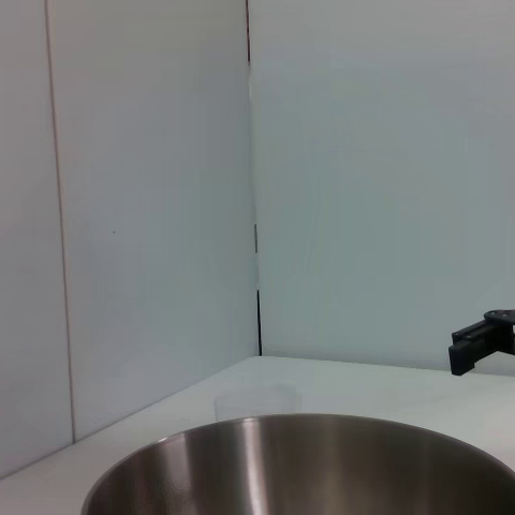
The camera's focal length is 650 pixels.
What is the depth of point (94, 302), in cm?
69.5
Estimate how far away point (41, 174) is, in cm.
62.8
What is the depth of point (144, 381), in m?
0.77
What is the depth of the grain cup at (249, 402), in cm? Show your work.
True size ≈ 10.6 cm
Opposite edges: (215, 406), (301, 396)
Size in the image = √((301 − 215)² + (406 − 396)²) = 87 px
Depth = focal length × true size / size in the image = 650 × 10.6 / 87 = 79.2 cm
